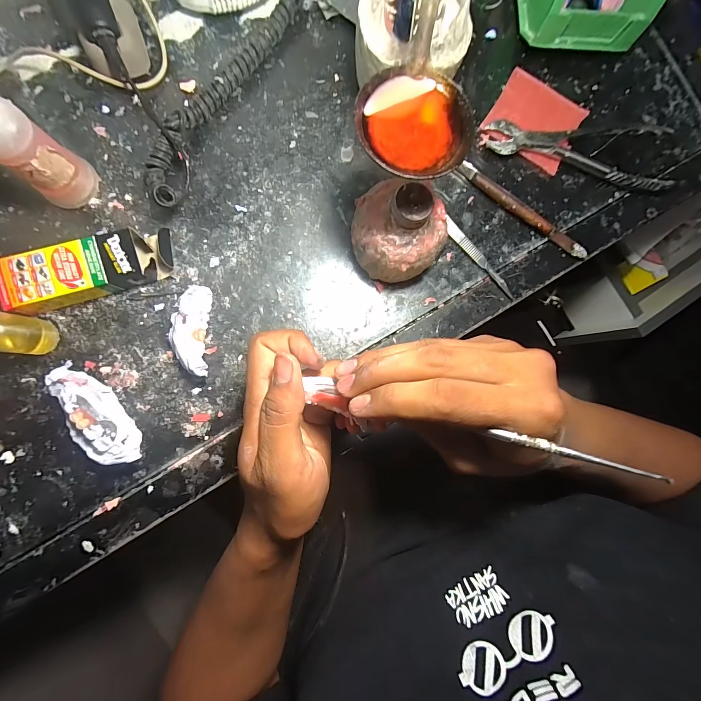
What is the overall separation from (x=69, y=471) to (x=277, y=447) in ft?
0.68

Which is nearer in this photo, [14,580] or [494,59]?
[14,580]

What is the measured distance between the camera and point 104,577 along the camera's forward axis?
0.66m

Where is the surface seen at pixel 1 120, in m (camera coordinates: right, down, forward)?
(-0.218, -0.144, 0.202)

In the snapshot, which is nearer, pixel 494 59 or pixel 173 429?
pixel 173 429

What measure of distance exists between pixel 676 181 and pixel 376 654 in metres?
0.50

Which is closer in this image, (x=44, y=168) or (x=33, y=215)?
(x=44, y=168)

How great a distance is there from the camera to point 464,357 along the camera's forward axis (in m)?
0.16

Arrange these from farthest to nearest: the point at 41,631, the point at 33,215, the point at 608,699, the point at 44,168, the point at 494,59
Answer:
the point at 41,631
the point at 494,59
the point at 33,215
the point at 44,168
the point at 608,699

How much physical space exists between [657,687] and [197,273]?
38.4 cm

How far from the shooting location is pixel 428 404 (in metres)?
0.15

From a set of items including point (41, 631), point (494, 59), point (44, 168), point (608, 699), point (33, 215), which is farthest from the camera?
point (41, 631)

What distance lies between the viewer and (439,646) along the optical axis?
21.0 centimetres

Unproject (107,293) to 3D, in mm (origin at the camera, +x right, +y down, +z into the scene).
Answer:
(-202, -47, 268)

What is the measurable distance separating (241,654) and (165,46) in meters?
0.52

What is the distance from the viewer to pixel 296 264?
11.26 inches

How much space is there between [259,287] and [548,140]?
0.992 feet

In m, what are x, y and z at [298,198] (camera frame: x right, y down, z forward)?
(-0.047, -0.136, 0.290)

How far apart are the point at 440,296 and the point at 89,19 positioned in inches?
13.84

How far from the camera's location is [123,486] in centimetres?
26.2

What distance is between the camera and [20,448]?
0.26 meters

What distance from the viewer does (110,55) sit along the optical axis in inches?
10.05

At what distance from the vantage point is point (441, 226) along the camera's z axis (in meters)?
0.25
